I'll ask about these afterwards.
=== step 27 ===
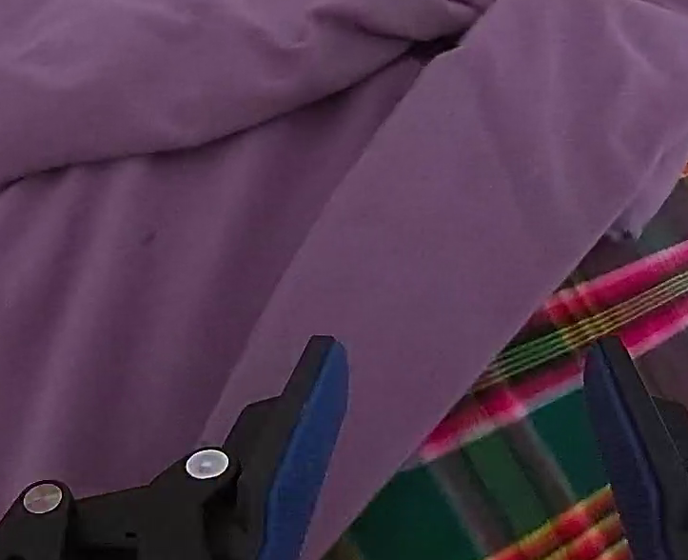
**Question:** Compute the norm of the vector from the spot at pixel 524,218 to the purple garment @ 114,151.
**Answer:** around 144 mm

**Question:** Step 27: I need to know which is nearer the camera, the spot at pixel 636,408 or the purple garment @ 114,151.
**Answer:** the spot at pixel 636,408

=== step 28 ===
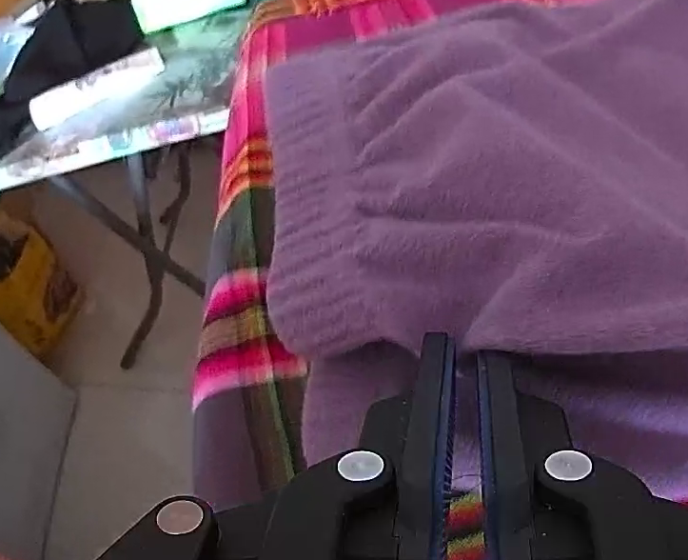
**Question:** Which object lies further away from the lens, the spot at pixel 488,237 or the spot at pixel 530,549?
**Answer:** the spot at pixel 488,237

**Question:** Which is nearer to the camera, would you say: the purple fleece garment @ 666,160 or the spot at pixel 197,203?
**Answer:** the purple fleece garment @ 666,160

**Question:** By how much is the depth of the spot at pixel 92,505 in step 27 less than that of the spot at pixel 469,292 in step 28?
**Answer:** 46 mm

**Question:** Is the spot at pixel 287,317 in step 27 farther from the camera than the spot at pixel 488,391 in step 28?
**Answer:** yep

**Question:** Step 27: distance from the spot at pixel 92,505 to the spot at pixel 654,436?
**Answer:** around 87 mm

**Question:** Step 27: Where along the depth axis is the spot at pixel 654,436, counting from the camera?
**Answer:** around 79 mm

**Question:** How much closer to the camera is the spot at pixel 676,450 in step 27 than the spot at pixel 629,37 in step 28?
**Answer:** 108 mm

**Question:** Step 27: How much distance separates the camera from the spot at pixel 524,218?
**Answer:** around 191 mm

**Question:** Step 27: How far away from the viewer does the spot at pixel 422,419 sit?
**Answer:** around 170 mm

